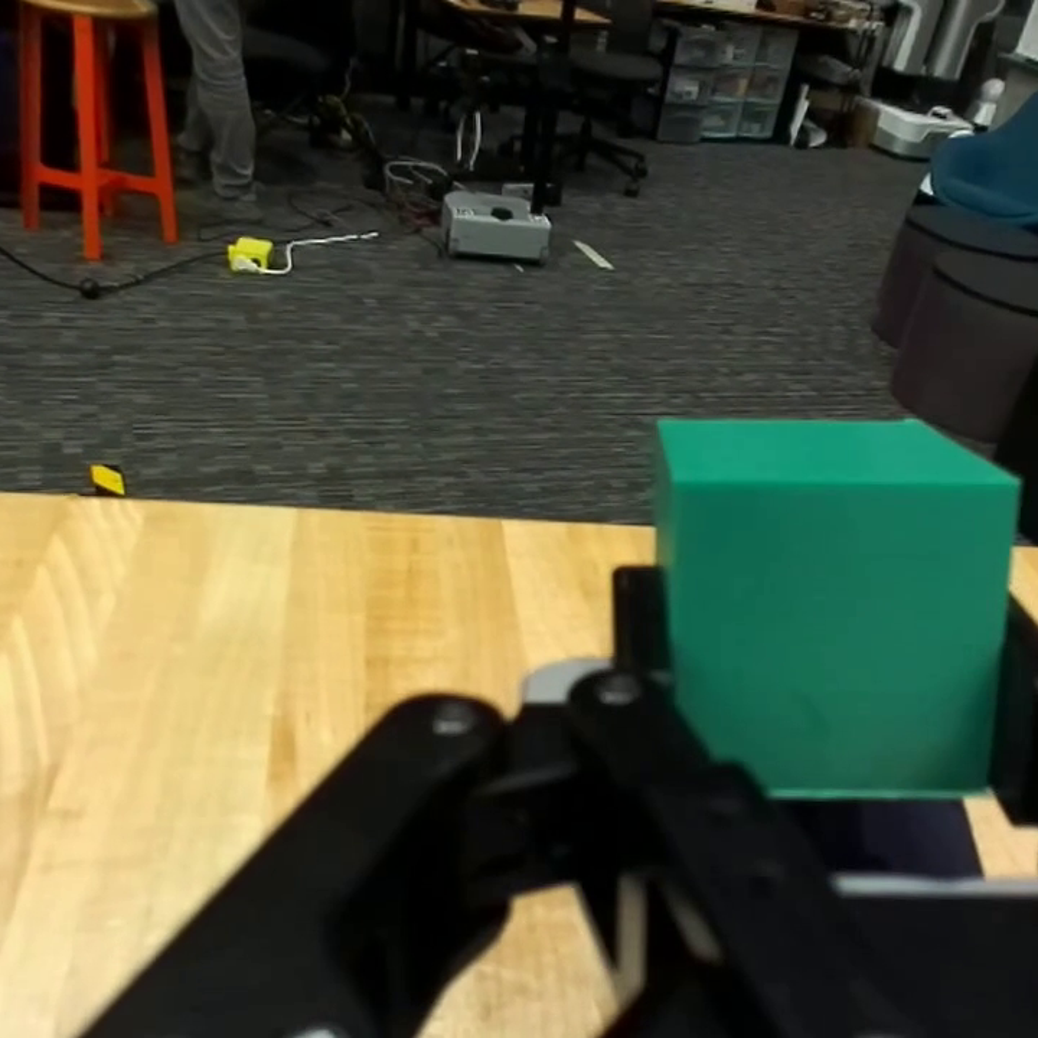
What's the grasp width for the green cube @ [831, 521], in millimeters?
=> Roughly 45 millimeters
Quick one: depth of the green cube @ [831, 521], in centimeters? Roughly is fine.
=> Roughly 14 centimeters
